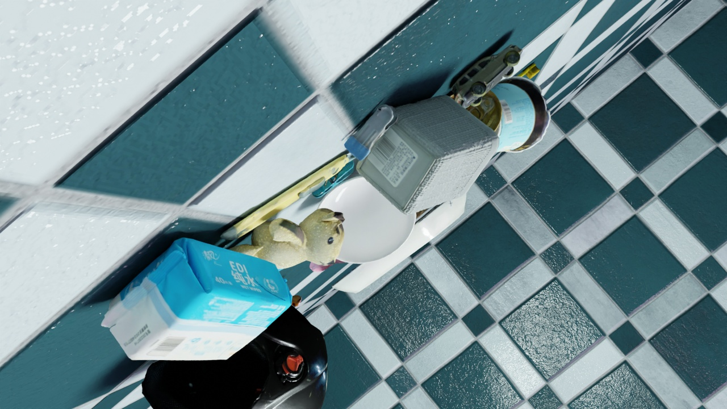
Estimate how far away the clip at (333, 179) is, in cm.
55.0
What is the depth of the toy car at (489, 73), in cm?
58.7
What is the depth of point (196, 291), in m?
0.403
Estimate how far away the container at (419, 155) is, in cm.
53.7
